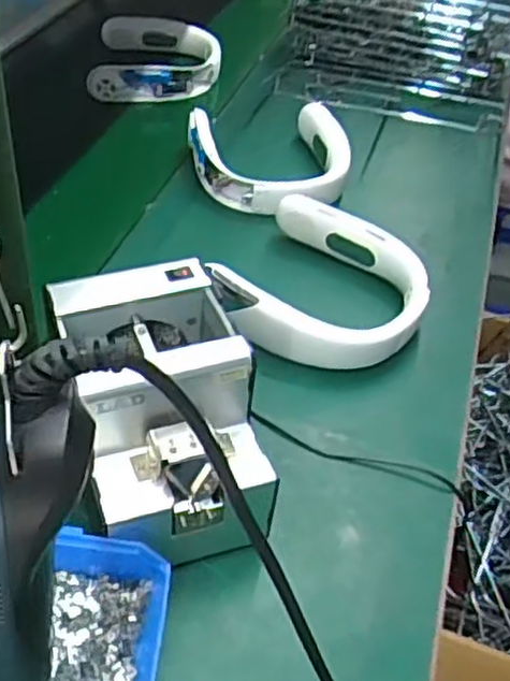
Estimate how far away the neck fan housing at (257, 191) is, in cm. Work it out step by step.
Endpoints: (192, 158), (351, 158)
Real span ≈ 19.9 cm
Span in pixels = 351 − 192 = 159 px
Focal length ≈ 740 px
Depth = focal length × real span ÷ span in pixels = 740 × 19.9 ÷ 159 = 92.6 cm
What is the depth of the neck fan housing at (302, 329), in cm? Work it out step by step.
Endpoints: (205, 263), (401, 348)
Real span ≈ 21.8 cm
Span in pixels = √((401 − 205)² + (348 − 263)²) = 214 px
Depth = focal length × real span ÷ span in pixels = 740 × 21.8 ÷ 214 = 75.4 cm
